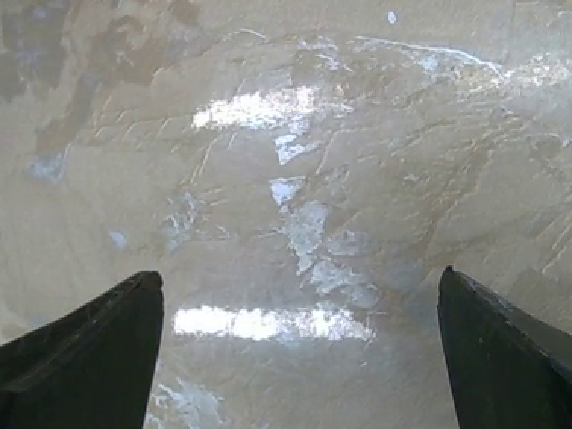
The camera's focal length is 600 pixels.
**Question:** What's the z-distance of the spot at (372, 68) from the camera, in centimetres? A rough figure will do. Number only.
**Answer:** 20

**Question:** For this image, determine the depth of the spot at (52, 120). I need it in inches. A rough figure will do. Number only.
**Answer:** 10

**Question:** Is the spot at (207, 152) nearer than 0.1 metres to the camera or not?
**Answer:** no

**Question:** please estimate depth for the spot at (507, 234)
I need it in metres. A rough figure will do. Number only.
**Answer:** 0.19

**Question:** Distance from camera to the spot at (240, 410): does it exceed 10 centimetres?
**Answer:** yes

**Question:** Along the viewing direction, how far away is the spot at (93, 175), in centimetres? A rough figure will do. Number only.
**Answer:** 25

